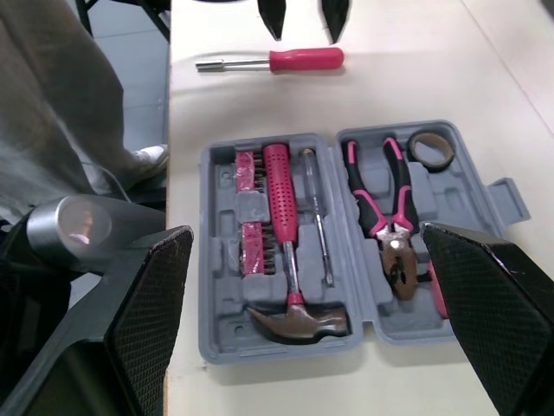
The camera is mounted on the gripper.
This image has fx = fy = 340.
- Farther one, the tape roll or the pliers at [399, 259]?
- The tape roll sits farther back.
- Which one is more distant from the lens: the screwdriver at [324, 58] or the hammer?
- It would be the screwdriver.
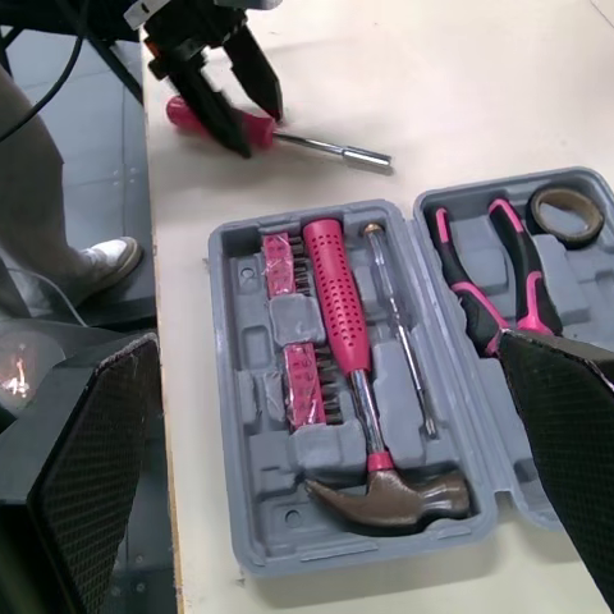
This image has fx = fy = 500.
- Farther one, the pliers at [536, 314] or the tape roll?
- The tape roll sits farther back.
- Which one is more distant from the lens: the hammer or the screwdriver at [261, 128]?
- It would be the screwdriver.
